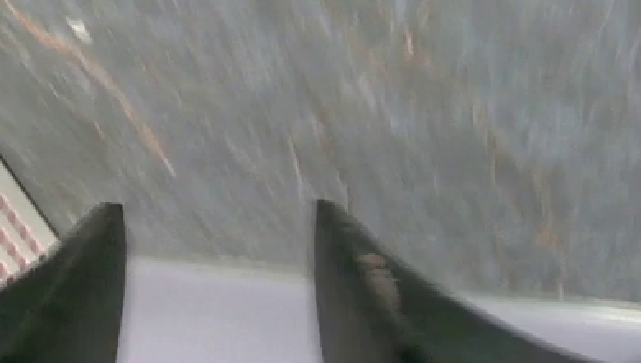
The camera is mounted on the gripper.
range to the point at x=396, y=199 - 15 inches
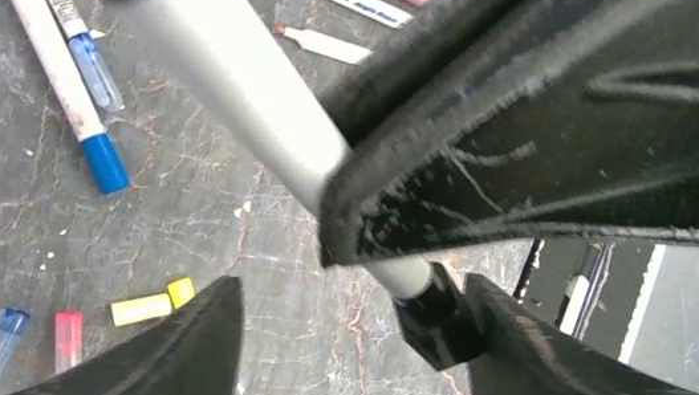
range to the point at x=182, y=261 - 13 inches
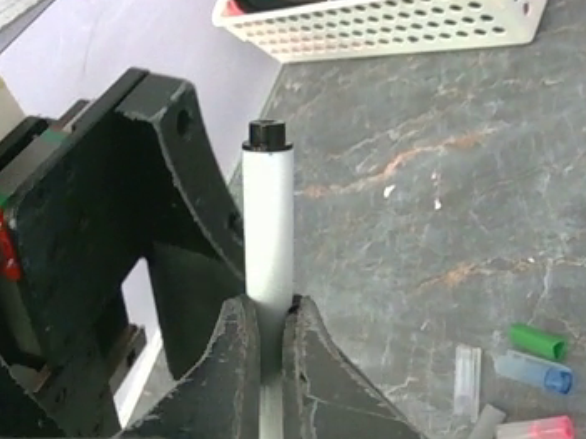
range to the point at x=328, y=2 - 21 inches
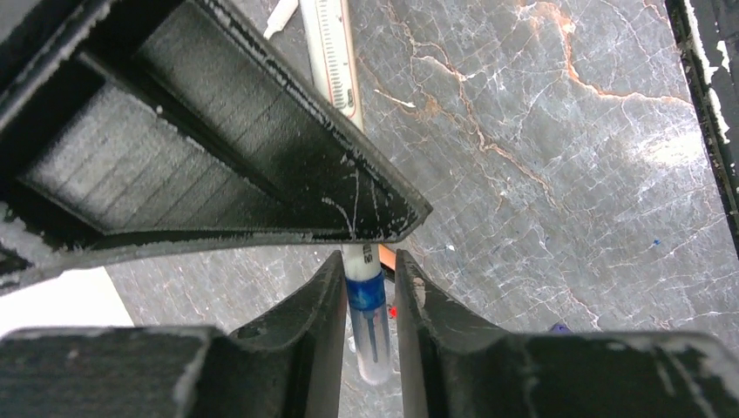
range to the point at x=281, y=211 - 4 inches
